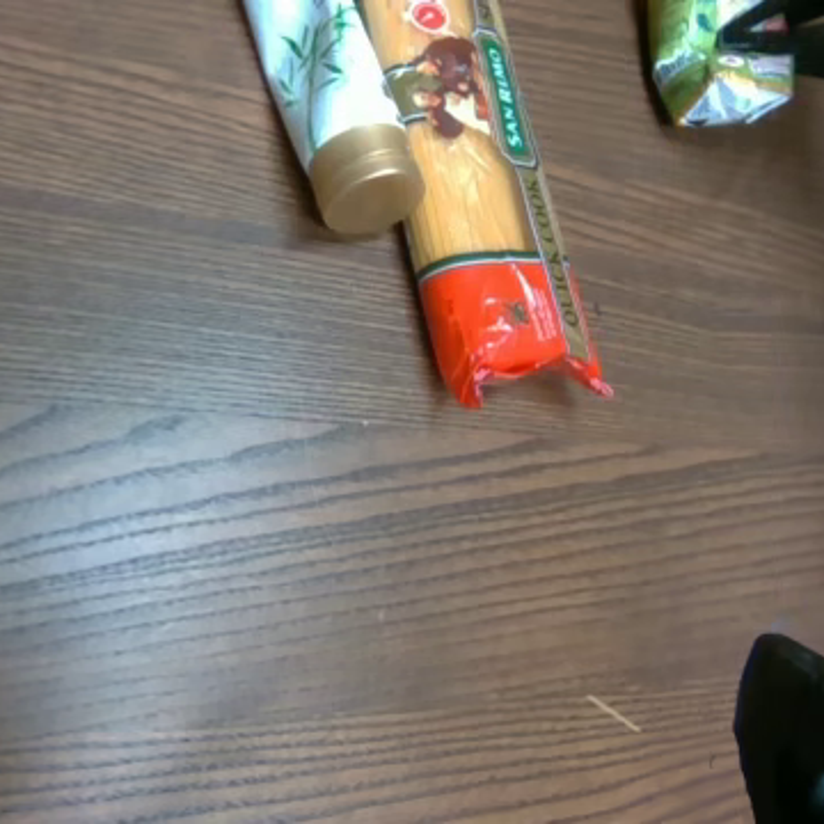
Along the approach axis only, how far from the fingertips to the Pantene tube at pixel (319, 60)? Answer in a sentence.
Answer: Along where the gripper points, the separation between its tips and the Pantene tube at pixel (319, 60) is 29.8 centimeters.
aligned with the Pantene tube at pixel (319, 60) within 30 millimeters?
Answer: No
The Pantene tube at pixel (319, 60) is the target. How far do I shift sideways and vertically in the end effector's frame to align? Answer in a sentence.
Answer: To center the Pantene tube at pixel (319, 60) on the tool axis, the gripper moves 0.7 centimeters to the left and 6.8 centimeters up.
